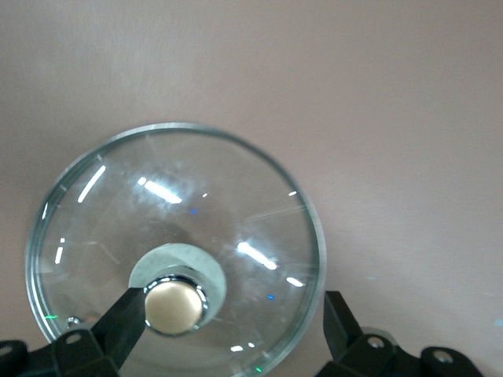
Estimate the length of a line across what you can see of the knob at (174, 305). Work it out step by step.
Real size ~ 3.5 cm
Edge pixels: (174, 281), (174, 334)
Size in the image = 334 - 281 = 53 px
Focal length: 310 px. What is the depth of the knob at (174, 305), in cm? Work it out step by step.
Depth = focal length * real size / size in the image = 310 * 3.5 / 53 = 20.5 cm
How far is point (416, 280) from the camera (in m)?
0.292
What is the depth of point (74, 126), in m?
0.234
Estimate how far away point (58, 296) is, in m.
0.249
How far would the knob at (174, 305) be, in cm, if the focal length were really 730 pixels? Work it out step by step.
Depth = focal length * real size / size in the image = 730 * 3.5 / 53 = 48.2 cm
